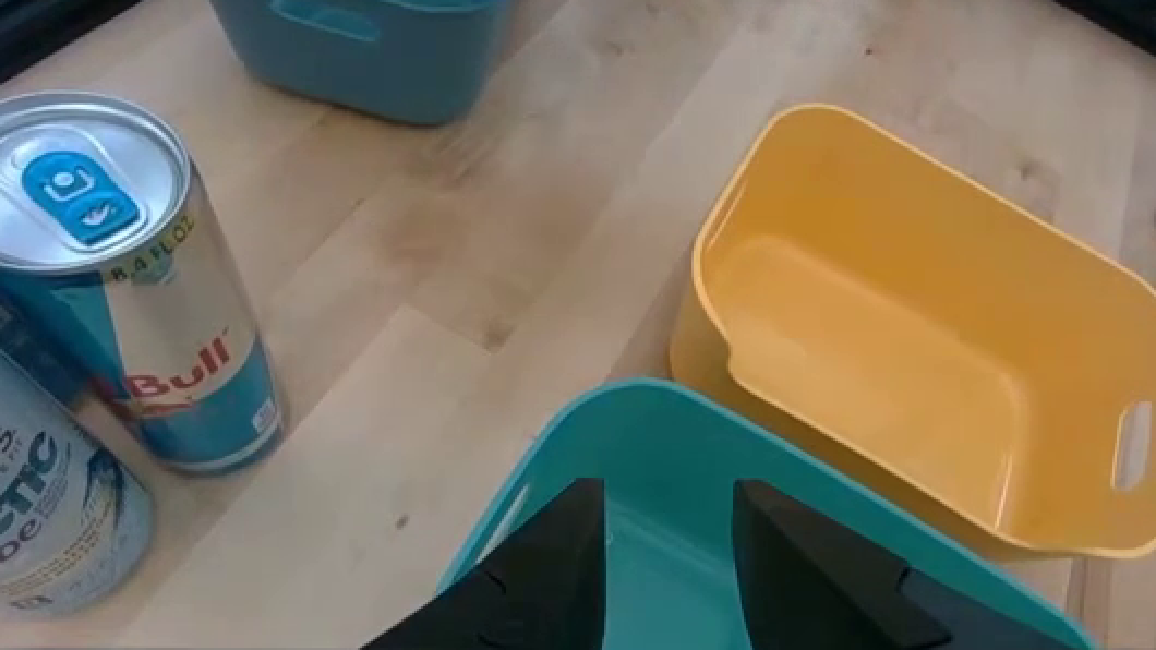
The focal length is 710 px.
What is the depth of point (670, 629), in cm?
27.3
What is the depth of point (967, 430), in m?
0.350
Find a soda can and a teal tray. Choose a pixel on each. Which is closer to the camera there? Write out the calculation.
Soda can: at (59, 186), depth ≈ 15.7 cm
Teal tray: at (642, 435), depth ≈ 24.6 cm
Comparison: 15.7 < 24.6
Closer to the camera: soda can
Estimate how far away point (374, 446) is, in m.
0.280
